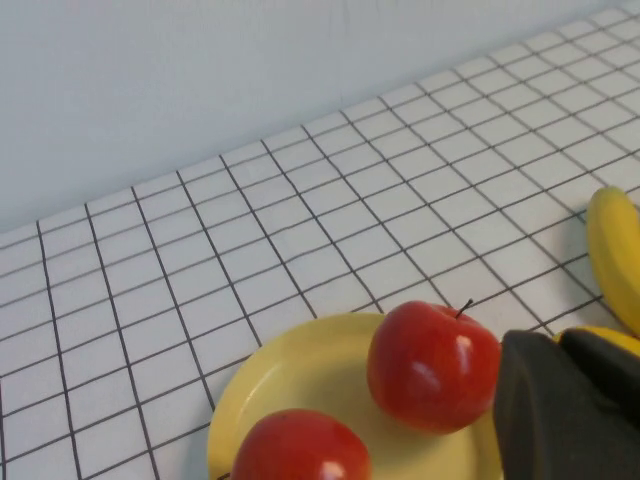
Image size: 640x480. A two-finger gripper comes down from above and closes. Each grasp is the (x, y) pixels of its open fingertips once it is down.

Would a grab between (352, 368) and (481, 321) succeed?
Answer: Yes

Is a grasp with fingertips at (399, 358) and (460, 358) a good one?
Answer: No

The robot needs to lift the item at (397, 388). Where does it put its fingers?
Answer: [[353, 364], [508, 366]]

